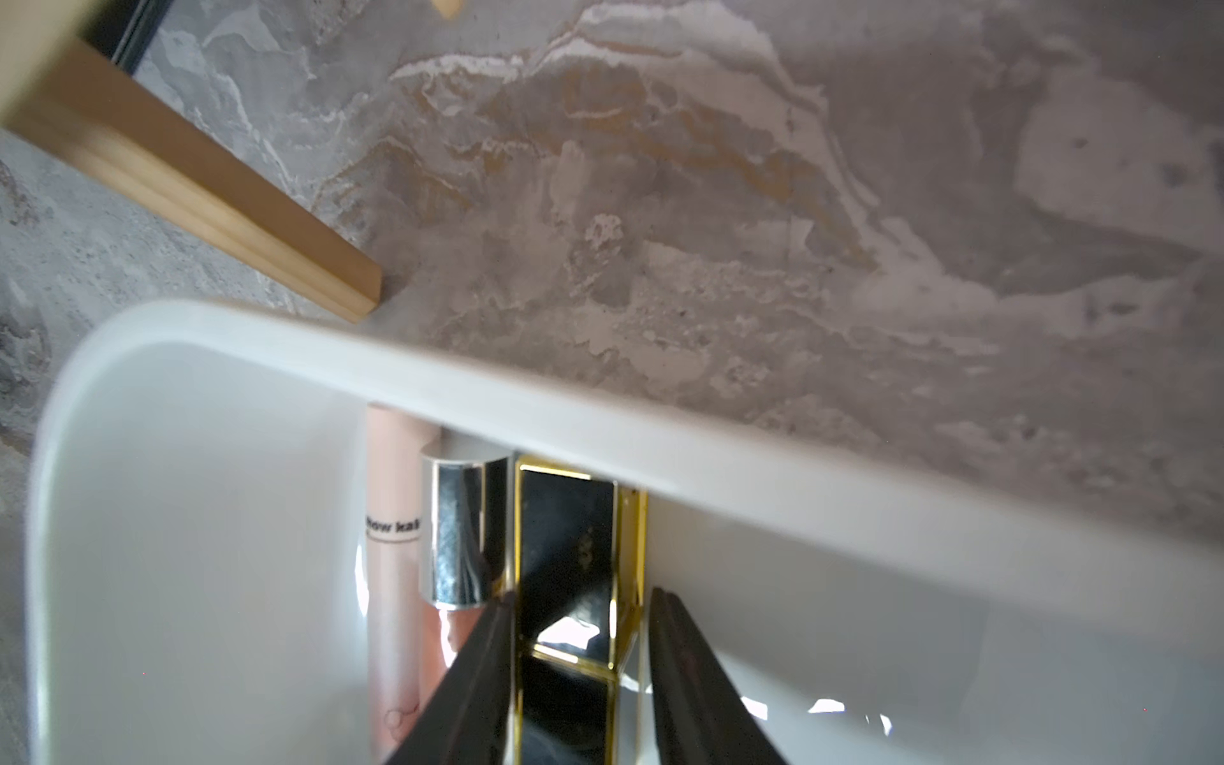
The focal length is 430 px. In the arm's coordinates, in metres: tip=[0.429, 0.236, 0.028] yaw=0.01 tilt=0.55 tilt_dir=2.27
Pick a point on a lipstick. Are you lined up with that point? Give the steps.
Lipstick: pixel (568, 531)
Where the gripper would land: (610, 624)
Offset right in the picture ≈ -0.005 m
Offset up in the picture ≈ 0.023 m
Picture right, in the arm's axes = (cos(yaw), sin(yaw)) = (cos(0.01), sin(0.01)) = (1.000, 0.010)
Picture up, in the arm's axes = (-sin(yaw), cos(yaw)) = (-0.010, 1.000)
Move = offset right × picture right + offset up × picture up = -0.005 × (1.000, 0.010) + 0.023 × (-0.010, 1.000) = (-0.005, 0.023) m
New position = tip + move = (0.429, 0.236) + (-0.005, 0.023) = (0.424, 0.259) m
Distance to move = √((-0.005)² + 0.023²) = 0.024 m
Lined up (within 0.02 m)? 0.024 ≥ 0.02, so no
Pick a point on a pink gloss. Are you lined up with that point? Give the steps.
Pink gloss: pixel (391, 503)
Where the gripper would land: (610, 624)
Offset right in the picture ≈ -0.055 m
Offset up in the picture ≈ 0.022 m
Picture right, in the arm's axes = (cos(yaw), sin(yaw)) = (cos(0.01), sin(0.01)) = (1.000, 0.010)
Picture up, in the arm's axes = (-sin(yaw), cos(yaw)) = (-0.010, 1.000)
Move = offset right × picture right + offset up × picture up = -0.055 × (1.000, 0.010) + 0.022 × (-0.010, 1.000) = (-0.055, 0.021) m
New position = tip + move = (0.429, 0.236) + (-0.055, 0.021) = (0.374, 0.257) m
Distance to move = √((-0.055)² + 0.021²) = 0.059 m
Lined up (within 0.02 m)? 0.059 ≥ 0.02, so no
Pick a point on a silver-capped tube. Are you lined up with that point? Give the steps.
Silver-capped tube: pixel (461, 531)
Where the gripper would land: (610, 624)
Offset right in the picture ≈ -0.032 m
Offset up in the picture ≈ 0.018 m
Picture right, in the arm's axes = (cos(yaw), sin(yaw)) = (cos(0.01), sin(0.01)) = (1.000, 0.010)
Picture up, in the arm's axes = (-sin(yaw), cos(yaw)) = (-0.010, 1.000)
Move = offset right × picture right + offset up × picture up = -0.032 × (1.000, 0.010) + 0.018 × (-0.010, 1.000) = (-0.032, 0.018) m
New position = tip + move = (0.429, 0.236) + (-0.032, 0.018) = (0.397, 0.254) m
Distance to move = √((-0.032)² + 0.018²) = 0.037 m
Lined up (within 0.02 m)? 0.037 ≥ 0.02, so no
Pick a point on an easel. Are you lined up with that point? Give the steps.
Easel: pixel (197, 192)
Where the gripper would land: (610, 624)
Offset right in the picture ≈ -0.070 m
Offset up in the picture ≈ 0.085 m
Picture right, in the arm's axes = (cos(yaw), sin(yaw)) = (cos(0.01), sin(0.01)) = (1.000, 0.010)
Picture up, in the arm's axes = (-sin(yaw), cos(yaw)) = (-0.010, 1.000)
Move = offset right × picture right + offset up × picture up = -0.070 × (1.000, 0.010) + 0.085 × (-0.010, 1.000) = (-0.071, 0.084) m
New position = tip + move = (0.429, 0.236) + (-0.071, 0.084) = (0.358, 0.320) m
Distance to move = √((-0.071)² + 0.084²) = 0.110 m
Lined up (within 0.02 m)? 0.110 ≥ 0.02, so no
